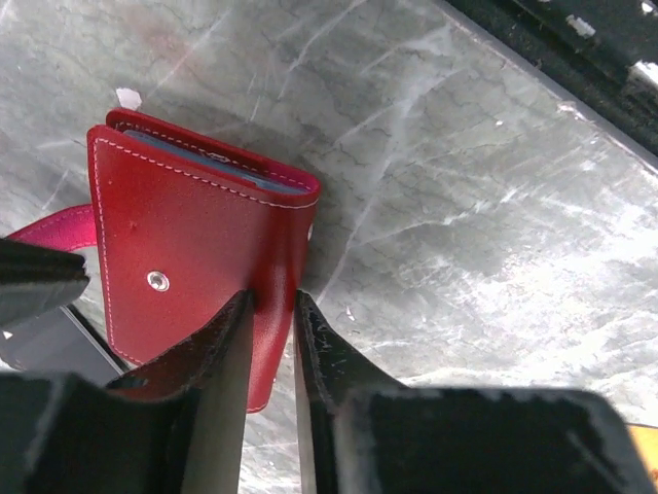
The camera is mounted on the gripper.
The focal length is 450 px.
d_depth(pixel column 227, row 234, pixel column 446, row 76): 25 mm
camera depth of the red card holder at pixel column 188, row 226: 135 mm
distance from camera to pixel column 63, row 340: 225 mm
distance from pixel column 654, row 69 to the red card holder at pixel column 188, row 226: 120 mm
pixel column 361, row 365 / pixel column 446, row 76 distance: 70 mm
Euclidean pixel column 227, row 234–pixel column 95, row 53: 73 mm
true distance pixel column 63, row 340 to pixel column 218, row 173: 166 mm
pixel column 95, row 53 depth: 136 mm
